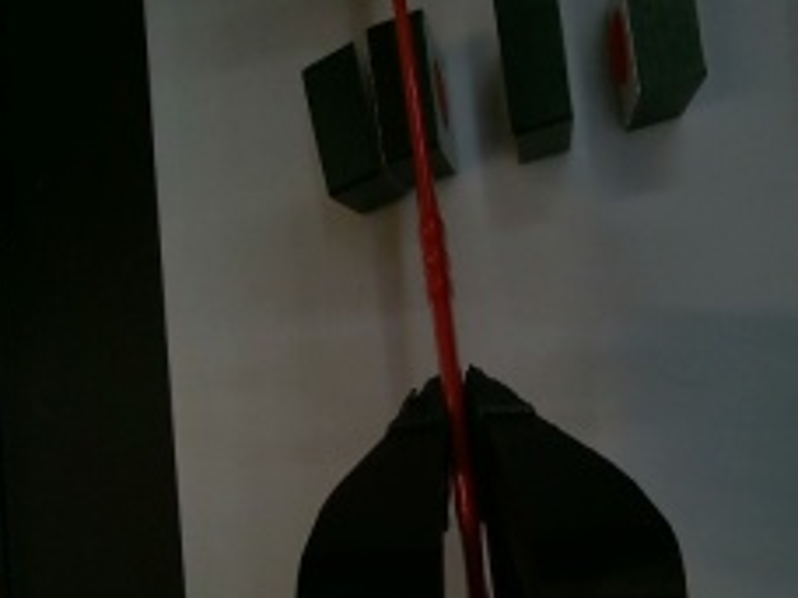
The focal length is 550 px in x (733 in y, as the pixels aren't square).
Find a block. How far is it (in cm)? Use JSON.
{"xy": [530, 15], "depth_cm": 16.7}
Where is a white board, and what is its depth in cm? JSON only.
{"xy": [666, 295], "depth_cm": 19.0}
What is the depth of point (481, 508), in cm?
11.1
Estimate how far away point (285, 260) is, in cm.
22.0
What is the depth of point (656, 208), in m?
0.19
